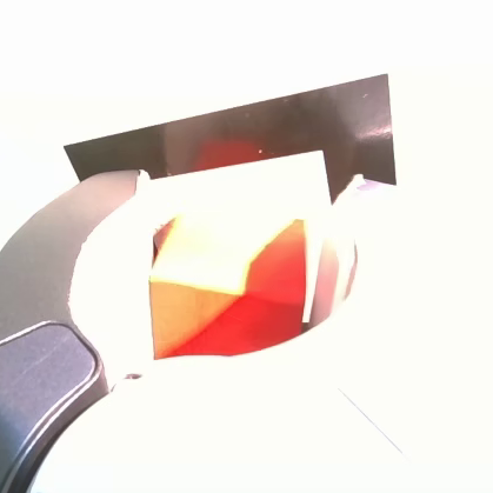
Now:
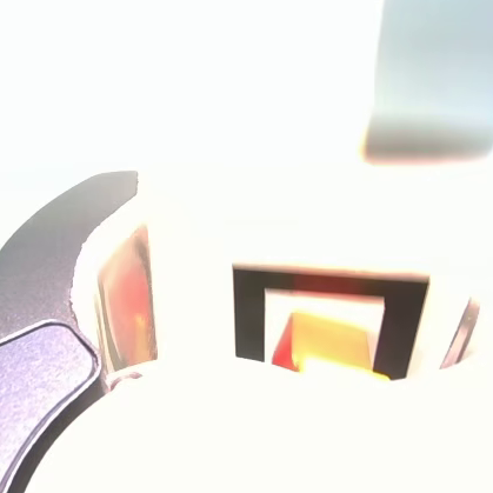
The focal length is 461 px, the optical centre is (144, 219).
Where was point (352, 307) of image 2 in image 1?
[277, 167]
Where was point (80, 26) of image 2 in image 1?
out of view
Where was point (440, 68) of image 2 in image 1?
out of view
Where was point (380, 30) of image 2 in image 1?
out of view
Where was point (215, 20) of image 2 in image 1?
out of view
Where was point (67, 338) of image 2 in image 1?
on the gripper
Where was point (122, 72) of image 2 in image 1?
out of view
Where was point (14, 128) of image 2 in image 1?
out of view
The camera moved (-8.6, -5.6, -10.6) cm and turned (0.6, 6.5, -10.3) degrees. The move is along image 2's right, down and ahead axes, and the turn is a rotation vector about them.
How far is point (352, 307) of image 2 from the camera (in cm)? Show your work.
Same point in image 1: (277, 167)
Lens distortion: small
Corrected for the turn = (277, 167) rotated by (-0.6, -6.5, 10.3) degrees = (229, 192)
Shift in x = 229 - 352 = -123 px
Pixels from centre = 229 - 144 = 85 px
Depth = (focal length · move right - pixels from centre · move ahead) / shift = (461 · (-8.6) - 85 · (-10.6)) / (-123) = (-3964.6 - (-901)) / (-123) = -3063.6 / (-123) = 24.9 cm
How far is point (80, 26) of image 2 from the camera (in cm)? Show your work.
Same point in image 1: out of view, so can't triangulate
Estimated depth ≈ 20.8 cm
